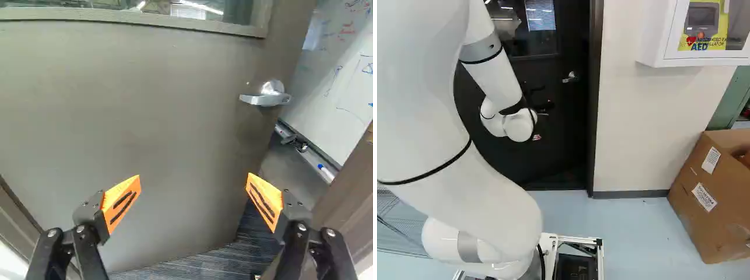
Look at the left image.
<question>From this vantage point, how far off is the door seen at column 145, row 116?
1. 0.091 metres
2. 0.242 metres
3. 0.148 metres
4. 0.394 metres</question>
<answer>4</answer>
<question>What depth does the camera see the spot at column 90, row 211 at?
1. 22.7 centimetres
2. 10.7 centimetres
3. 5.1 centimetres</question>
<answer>2</answer>
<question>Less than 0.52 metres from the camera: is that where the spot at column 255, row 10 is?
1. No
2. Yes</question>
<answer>2</answer>
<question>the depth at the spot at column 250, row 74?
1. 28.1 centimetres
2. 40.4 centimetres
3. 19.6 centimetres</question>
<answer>2</answer>
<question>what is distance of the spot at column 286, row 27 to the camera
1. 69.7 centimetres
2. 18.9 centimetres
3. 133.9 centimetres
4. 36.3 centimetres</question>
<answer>4</answer>
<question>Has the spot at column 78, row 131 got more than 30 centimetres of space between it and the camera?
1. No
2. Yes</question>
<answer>2</answer>
